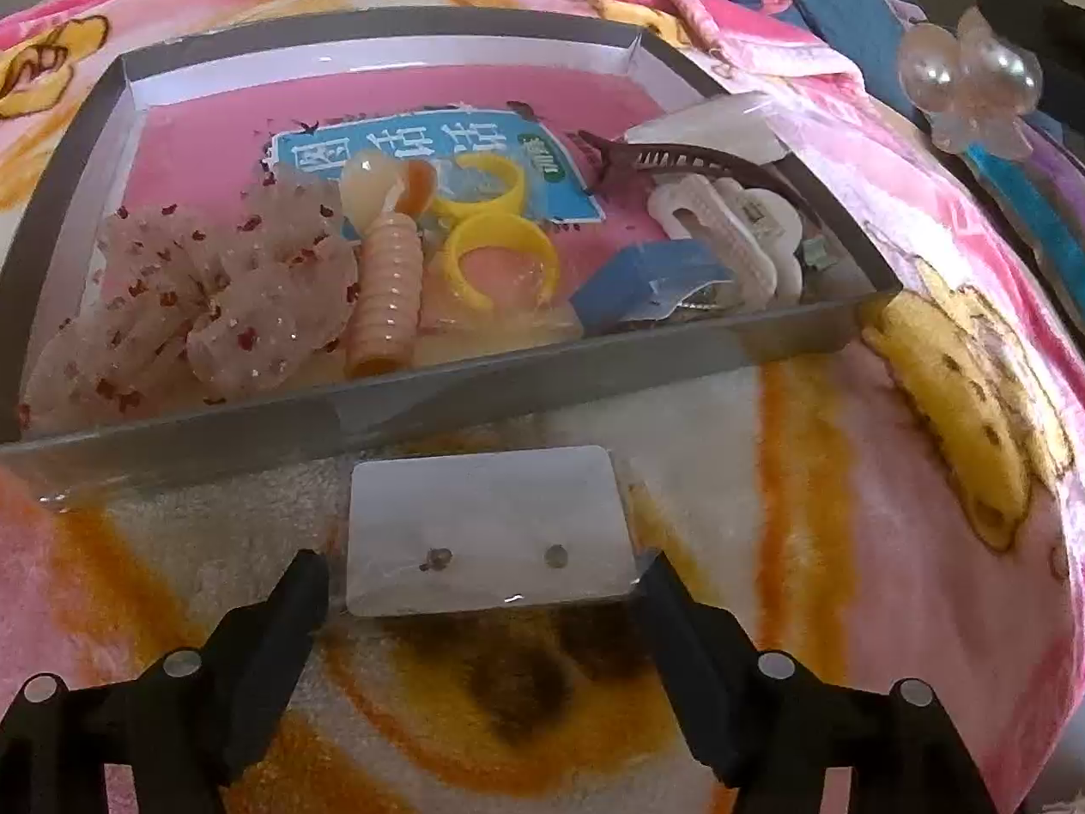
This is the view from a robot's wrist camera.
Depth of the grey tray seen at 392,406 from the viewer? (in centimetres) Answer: 11.2 centimetres from the camera.
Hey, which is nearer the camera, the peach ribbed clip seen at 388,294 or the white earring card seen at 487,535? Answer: The white earring card is nearer.
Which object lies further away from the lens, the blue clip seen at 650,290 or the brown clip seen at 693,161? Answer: The farther one is the brown clip.
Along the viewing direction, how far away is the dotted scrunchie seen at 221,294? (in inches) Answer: Its depth is about 4.4 inches.
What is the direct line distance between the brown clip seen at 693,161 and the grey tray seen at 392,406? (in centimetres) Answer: Around 15.7 centimetres.
